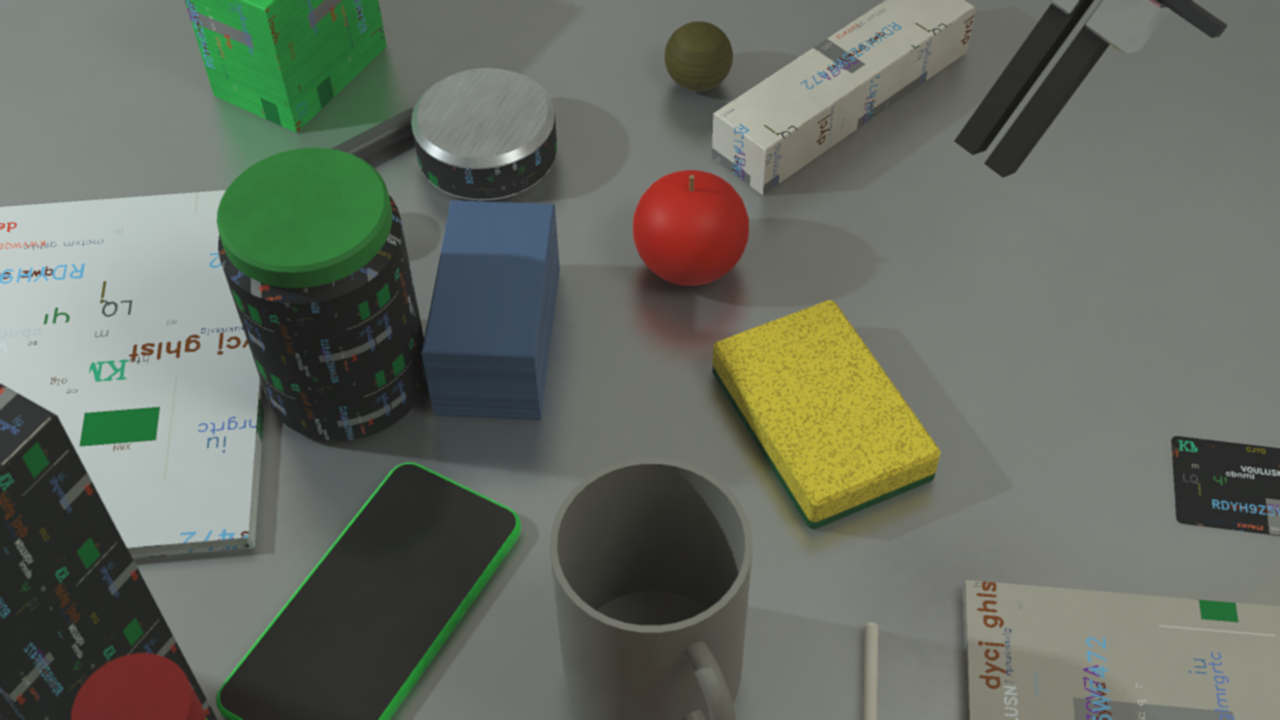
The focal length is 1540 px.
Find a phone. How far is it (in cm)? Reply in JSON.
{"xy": [375, 604], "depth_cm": 74.1}
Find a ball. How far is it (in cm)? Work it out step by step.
Location: (698, 56)
Opposite edges: (680, 84), (717, 27)
Span in pixels = √((717 − 680)² + (84 − 27)²) = 68 px
Actual span ≈ 4.1 cm
Distance = focal length × actual span / span in pixels = 1540 × 4.1 / 68 = 92.9 cm
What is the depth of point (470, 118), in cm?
91.0
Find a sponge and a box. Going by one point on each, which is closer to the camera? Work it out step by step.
Sponge: at (824, 413), depth ≈ 78.7 cm
Box: at (837, 87), depth ≈ 91.8 cm
Depths: 78.7 < 91.8
Closer: sponge
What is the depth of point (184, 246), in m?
0.883
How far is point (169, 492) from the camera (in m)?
0.779
